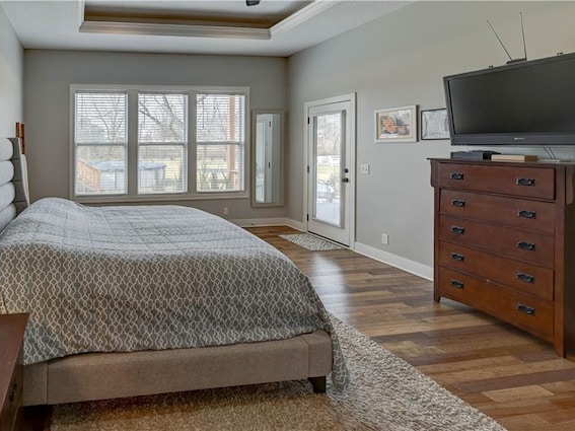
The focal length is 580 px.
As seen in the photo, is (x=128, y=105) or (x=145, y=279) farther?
(x=128, y=105)

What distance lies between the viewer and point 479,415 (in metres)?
2.71

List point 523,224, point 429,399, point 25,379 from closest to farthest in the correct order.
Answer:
point 25,379 < point 429,399 < point 523,224

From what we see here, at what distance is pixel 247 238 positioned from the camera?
3.35m

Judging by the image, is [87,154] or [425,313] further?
[87,154]

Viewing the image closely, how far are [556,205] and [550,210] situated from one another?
62 mm

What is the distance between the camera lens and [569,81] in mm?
3546

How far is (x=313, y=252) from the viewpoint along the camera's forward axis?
23.0ft

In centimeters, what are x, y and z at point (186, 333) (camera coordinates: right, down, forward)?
(-47, 54, 268)

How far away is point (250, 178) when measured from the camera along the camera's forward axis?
920cm

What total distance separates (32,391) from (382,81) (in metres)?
4.94

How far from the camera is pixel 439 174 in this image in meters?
4.55

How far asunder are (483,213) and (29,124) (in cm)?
646

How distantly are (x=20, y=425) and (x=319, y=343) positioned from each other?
136cm

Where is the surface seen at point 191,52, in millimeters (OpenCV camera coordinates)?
(-1403, -2378, 8492)

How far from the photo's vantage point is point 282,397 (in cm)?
289

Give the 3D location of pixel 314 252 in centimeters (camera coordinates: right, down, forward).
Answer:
(33, 44, 702)

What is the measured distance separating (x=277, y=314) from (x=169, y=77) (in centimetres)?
653

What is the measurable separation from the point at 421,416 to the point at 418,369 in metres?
0.60

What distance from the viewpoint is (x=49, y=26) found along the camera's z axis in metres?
6.62

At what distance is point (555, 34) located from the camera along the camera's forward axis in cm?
412

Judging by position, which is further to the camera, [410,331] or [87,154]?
[87,154]

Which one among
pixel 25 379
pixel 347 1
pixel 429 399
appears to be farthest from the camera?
pixel 347 1
